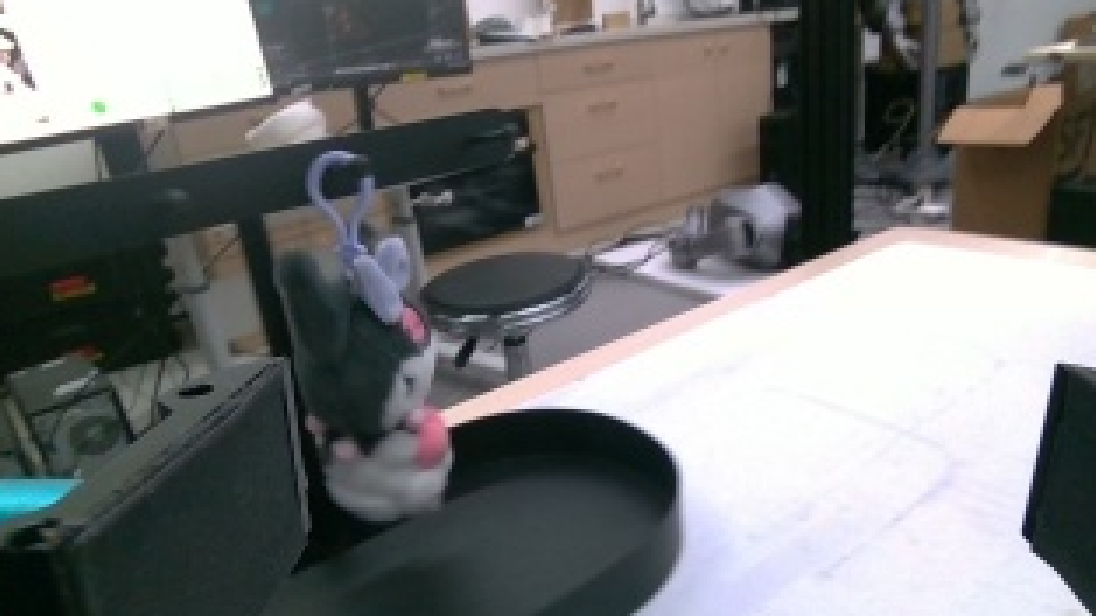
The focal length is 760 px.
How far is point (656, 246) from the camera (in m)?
3.134
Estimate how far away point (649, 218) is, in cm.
350.7
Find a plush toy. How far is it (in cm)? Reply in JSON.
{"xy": [362, 337], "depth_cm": 32.1}
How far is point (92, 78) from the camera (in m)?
1.434
